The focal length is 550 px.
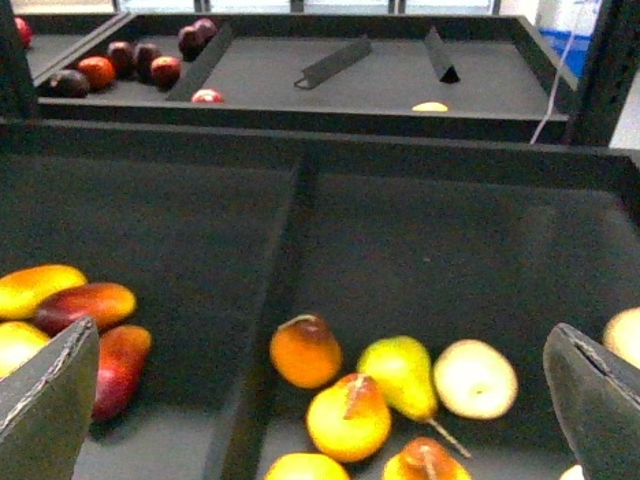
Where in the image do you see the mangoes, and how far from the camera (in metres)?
(32,289), 0.640 metres

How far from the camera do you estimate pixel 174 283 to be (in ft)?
2.34

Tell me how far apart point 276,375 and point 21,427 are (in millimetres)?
533

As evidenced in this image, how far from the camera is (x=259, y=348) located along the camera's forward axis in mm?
549

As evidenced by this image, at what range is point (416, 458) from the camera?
1.472 ft

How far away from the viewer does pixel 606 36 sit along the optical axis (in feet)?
2.74

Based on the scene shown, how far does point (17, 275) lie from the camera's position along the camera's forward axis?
65.3 centimetres

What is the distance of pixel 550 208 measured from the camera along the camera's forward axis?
0.87m

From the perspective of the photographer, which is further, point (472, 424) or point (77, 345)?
point (472, 424)

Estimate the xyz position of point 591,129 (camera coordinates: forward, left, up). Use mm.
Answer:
(914, -442, 182)

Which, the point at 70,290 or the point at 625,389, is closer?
the point at 625,389

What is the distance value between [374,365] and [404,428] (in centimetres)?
6.6

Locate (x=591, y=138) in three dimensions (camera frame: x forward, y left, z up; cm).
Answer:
(92.6, -44.7, 16.8)

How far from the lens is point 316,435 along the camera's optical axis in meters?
0.51

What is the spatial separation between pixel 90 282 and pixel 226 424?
1.149ft

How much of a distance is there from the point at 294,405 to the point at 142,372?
0.560 feet

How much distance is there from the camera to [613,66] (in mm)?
853

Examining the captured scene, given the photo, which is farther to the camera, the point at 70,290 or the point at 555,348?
the point at 70,290
